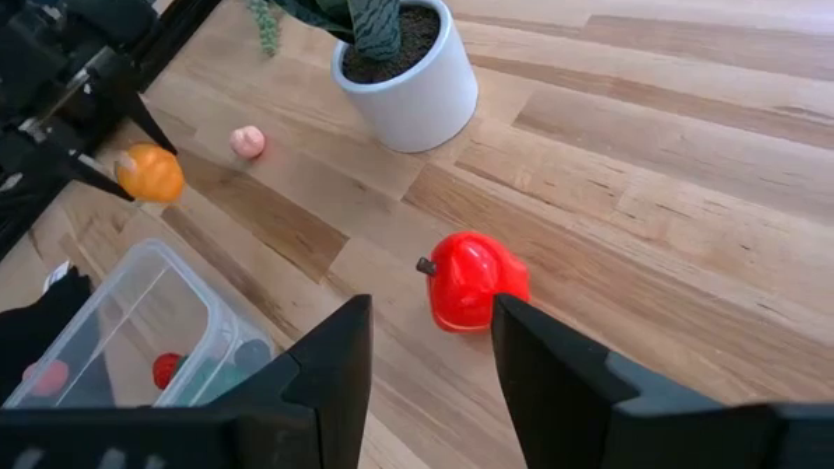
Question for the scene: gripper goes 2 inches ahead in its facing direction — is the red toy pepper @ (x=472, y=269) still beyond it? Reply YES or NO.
YES
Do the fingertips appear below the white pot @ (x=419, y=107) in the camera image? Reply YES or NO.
YES
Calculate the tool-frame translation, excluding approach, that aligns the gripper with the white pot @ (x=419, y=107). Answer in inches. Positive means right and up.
0.3, 1.1
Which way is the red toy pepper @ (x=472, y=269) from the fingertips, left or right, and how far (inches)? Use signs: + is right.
1.2
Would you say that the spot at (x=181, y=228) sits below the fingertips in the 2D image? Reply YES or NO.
NO
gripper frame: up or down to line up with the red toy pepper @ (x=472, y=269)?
down
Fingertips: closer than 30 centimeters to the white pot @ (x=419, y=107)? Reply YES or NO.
YES
